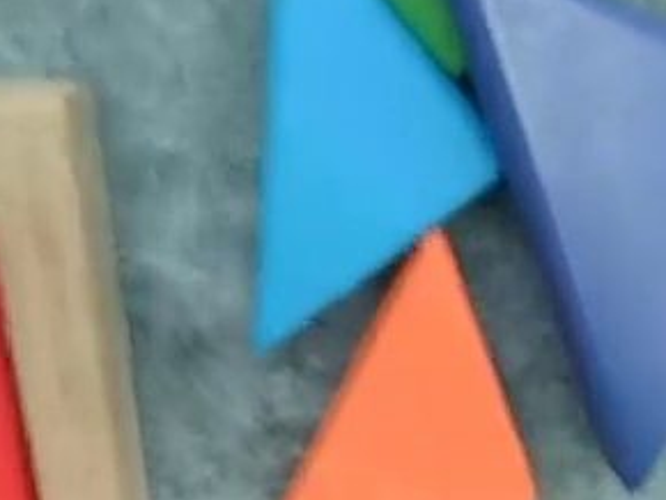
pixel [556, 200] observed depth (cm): 9.7
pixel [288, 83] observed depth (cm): 10.1
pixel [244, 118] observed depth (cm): 11.0
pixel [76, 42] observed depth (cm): 10.8
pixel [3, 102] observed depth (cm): 10.3
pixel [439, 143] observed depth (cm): 10.2
